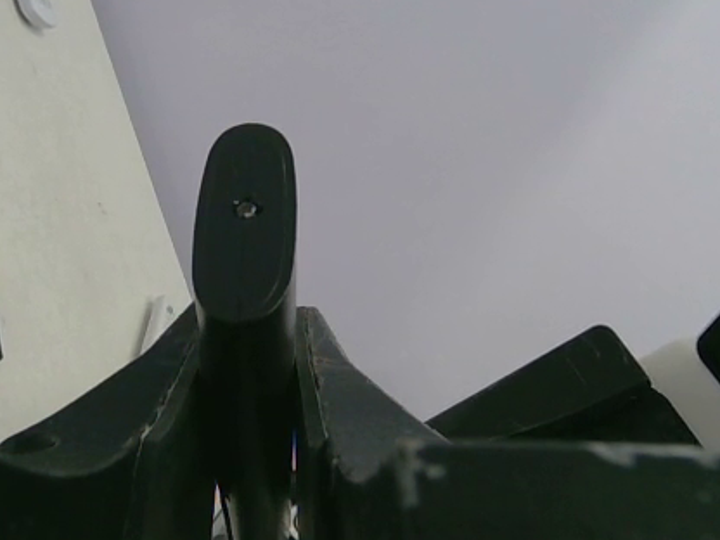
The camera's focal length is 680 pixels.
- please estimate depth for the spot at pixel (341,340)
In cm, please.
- Around 83.7 cm
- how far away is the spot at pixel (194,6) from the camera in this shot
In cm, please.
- Around 84.8 cm
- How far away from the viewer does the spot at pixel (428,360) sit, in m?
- Around 0.833 m
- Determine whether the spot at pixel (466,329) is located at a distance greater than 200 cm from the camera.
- Nope
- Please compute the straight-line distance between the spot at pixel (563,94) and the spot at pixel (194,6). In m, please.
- Around 0.472 m
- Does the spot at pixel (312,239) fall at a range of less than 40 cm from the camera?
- Nope
